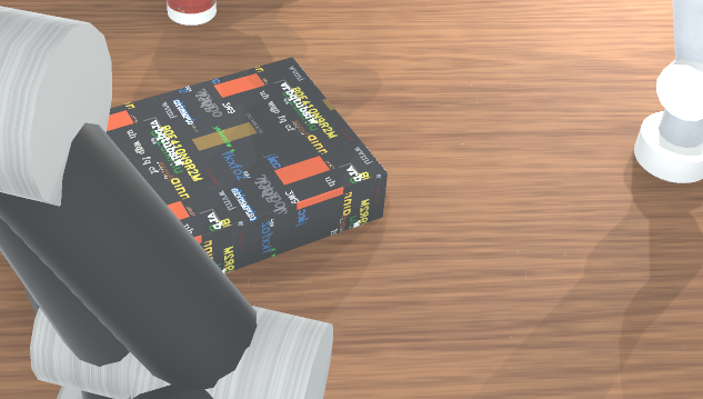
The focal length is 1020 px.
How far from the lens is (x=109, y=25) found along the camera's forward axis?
1.115 m

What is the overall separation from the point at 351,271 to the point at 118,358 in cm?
28.5

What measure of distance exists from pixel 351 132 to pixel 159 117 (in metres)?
0.175

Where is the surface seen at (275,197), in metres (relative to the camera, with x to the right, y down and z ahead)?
(-0.063, -0.002, 0.857)

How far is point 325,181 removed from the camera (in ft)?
2.866

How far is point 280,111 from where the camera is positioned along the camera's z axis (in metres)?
0.937

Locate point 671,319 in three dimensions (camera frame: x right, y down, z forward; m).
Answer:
(0.266, 0.100, 0.859)

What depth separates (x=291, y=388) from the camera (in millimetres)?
497

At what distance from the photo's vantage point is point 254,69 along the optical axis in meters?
0.980

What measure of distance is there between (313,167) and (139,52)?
30.4 centimetres

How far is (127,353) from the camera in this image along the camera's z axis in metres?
0.638

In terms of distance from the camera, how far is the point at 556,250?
35.77 inches

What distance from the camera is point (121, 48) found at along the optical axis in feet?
3.563

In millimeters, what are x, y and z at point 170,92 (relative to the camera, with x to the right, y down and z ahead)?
(-169, -99, 948)

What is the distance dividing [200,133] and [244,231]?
0.384ft

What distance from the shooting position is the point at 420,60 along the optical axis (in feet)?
3.606
